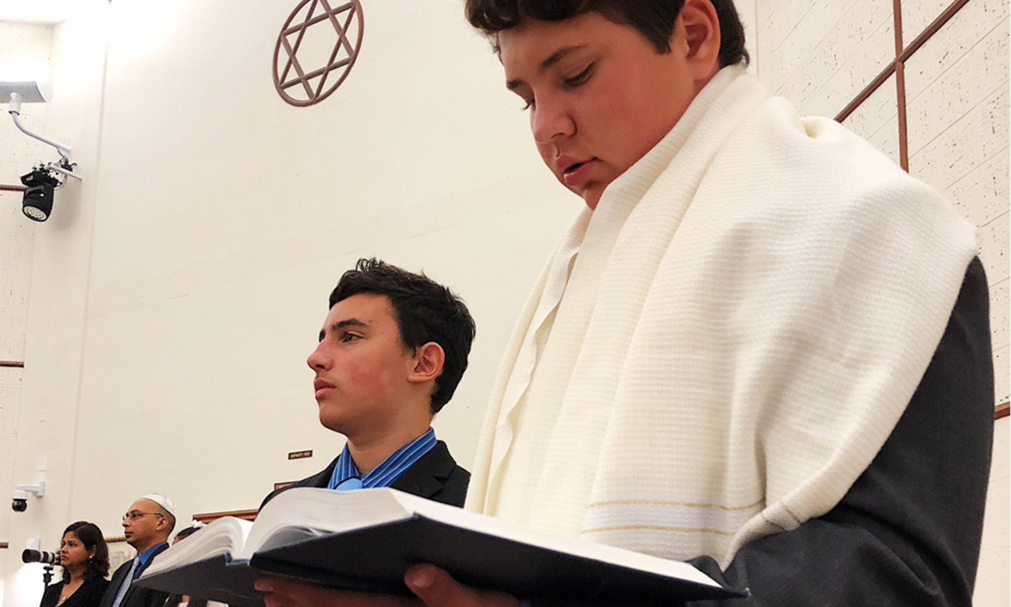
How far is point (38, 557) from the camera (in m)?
7.84
